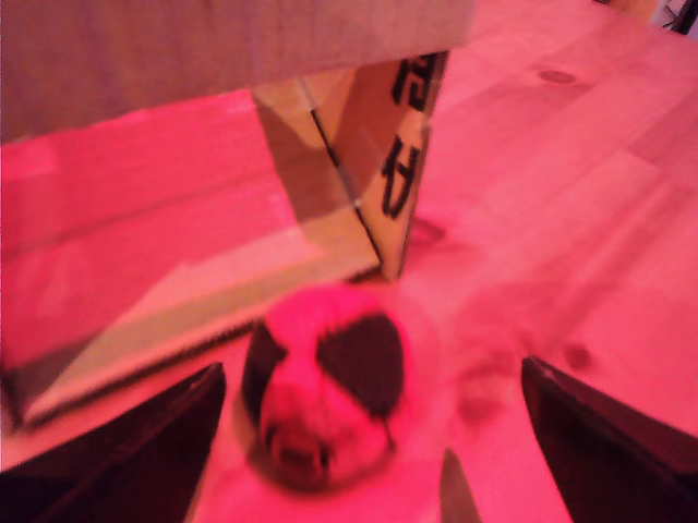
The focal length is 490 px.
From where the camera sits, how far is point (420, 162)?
6.73 inches

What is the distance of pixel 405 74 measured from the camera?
15.6cm

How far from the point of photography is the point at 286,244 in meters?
0.20

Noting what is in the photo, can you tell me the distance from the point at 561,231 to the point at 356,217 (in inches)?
4.17

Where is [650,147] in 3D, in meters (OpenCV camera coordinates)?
(0.178, -0.071, 0.295)

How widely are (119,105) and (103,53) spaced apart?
1.1 centimetres

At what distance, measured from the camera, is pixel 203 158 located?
0.20 meters

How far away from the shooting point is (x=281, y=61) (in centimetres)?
11.6

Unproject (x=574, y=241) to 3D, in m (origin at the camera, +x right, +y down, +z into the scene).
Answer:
(0.107, -0.012, 0.238)

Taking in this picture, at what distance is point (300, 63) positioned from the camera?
11.9 centimetres

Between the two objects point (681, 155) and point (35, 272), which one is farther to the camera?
point (681, 155)

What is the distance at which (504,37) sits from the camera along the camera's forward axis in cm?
37.9

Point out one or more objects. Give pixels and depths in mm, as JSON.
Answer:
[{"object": "tower", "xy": [218, 163], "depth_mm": 200}, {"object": "table", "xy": [611, 218], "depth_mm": 250}, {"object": "footbag", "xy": [325, 397], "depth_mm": 137}]

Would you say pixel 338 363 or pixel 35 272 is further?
pixel 35 272

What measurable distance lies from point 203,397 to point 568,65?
1.162 feet

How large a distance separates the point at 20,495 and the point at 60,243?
13.4 cm

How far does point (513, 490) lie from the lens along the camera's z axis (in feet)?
0.53

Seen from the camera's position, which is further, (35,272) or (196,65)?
(35,272)
